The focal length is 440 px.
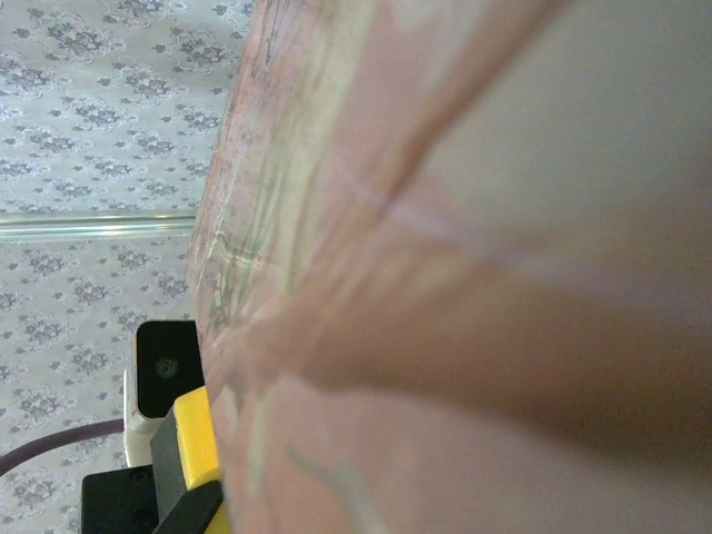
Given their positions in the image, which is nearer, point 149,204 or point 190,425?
point 190,425

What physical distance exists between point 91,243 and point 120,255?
5.3 cm

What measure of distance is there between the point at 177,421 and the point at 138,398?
0.234ft

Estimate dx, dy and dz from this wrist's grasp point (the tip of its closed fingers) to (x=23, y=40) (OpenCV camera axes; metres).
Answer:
(-0.357, -0.278, 0.367)

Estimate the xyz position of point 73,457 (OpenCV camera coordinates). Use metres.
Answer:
(-0.415, 0.279, 0.629)

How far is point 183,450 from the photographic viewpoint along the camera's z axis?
0.099m

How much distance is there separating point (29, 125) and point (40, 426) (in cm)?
42.8

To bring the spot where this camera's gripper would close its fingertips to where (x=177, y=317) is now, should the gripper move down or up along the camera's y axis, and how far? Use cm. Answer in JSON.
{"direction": "down", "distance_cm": 5.2}

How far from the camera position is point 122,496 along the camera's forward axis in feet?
0.442

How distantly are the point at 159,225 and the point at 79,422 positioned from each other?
0.350 metres

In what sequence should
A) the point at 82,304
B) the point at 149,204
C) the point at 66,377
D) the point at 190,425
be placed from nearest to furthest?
the point at 190,425 → the point at 66,377 → the point at 82,304 → the point at 149,204

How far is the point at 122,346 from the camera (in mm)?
711

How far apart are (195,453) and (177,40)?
526 millimetres

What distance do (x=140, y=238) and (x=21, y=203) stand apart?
183 mm

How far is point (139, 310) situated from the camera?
74.3 cm

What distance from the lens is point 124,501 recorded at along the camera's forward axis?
5.26 inches

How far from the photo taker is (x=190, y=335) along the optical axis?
0.604 feet

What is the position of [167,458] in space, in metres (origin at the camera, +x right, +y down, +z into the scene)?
(-0.048, 0.049, 0.110)

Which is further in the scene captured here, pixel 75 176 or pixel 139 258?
pixel 139 258

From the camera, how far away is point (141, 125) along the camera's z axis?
23.60 inches

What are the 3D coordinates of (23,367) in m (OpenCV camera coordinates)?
(-0.509, 0.153, 0.657)

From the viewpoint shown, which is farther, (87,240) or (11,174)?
(87,240)

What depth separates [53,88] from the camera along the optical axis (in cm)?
51.8

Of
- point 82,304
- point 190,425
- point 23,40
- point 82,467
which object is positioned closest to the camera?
point 190,425

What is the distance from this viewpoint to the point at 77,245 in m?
0.754

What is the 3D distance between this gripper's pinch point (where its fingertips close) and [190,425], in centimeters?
4.2
